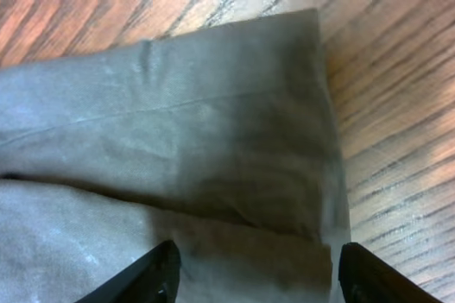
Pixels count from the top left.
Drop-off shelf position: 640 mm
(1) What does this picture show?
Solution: A dark grey piece of fabric, partly folded over itself, lies on a wooden surface with the dark tips of a gripper at the bottom edge.
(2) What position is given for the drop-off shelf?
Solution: The drop-off shelf position is 640 mm.
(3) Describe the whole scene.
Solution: A grey cloth with a fold across it is spread on a wood-grained surface. Two dark gripper fingers reach in from the bottom of the view. The picture is slightly blurry, and part of the cloth is in shadow.
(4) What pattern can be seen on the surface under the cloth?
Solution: It has a streaky wood grain pattern.
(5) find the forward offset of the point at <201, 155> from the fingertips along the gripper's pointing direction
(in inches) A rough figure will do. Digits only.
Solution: 1
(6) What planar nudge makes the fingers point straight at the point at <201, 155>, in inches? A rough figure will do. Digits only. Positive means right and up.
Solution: [-1, 1]
